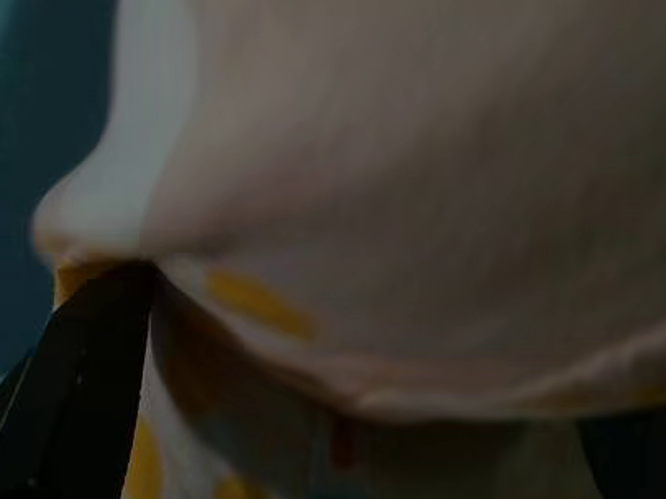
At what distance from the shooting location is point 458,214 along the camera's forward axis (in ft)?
0.206

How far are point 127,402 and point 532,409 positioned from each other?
52 mm

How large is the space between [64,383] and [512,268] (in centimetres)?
5.2

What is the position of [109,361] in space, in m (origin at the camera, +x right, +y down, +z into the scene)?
(-0.029, 0.014, 0.085)

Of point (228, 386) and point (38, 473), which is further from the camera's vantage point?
point (228, 386)

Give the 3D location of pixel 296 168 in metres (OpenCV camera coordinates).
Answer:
(-0.004, -0.008, 0.065)

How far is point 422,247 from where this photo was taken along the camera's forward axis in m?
0.066

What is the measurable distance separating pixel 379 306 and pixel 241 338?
0.026 m

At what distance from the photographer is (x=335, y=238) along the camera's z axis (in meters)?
0.069

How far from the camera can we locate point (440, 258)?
0.066m

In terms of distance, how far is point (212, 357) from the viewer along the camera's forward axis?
9.7 centimetres

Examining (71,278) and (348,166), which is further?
(71,278)

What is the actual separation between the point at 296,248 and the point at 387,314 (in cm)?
1.2

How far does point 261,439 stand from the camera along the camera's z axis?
0.327ft

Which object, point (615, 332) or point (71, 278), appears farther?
point (71, 278)

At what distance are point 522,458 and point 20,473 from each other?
0.062 m

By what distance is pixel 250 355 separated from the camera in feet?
0.310

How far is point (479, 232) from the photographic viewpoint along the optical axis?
64 millimetres

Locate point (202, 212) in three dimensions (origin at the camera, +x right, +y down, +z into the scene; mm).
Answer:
(-15, -4, 78)

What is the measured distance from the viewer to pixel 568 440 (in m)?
0.088

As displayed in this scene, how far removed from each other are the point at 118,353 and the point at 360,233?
0.130 ft
